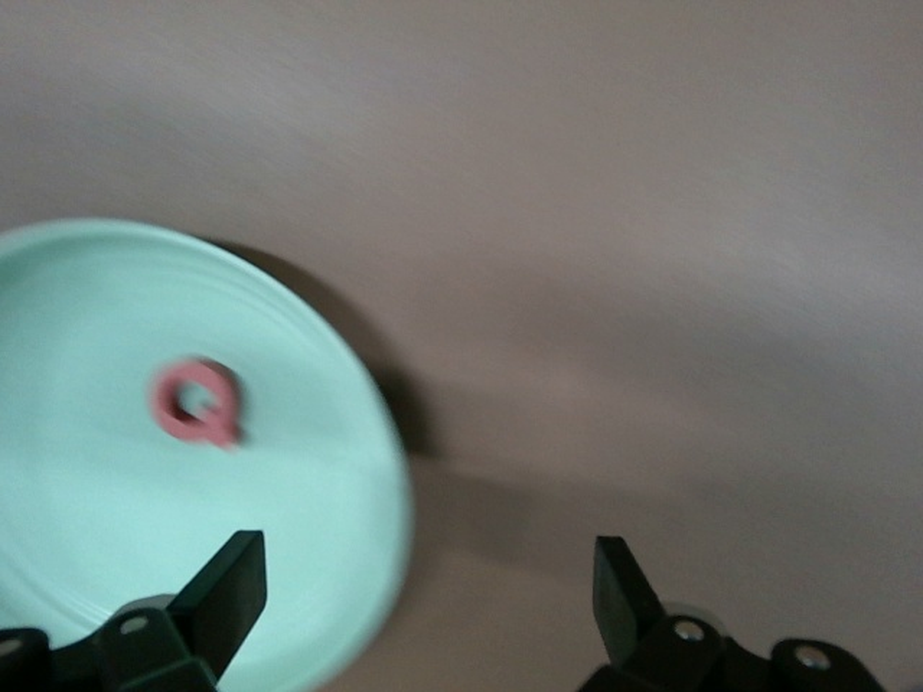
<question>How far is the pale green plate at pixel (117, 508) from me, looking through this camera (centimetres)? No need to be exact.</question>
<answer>approximately 23cm</answer>
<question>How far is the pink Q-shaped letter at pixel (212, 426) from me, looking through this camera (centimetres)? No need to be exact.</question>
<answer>approximately 21cm</answer>
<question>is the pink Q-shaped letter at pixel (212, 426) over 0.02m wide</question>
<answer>yes</answer>
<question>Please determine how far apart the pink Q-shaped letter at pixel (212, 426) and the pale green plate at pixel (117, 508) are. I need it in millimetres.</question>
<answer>approximately 62mm</answer>
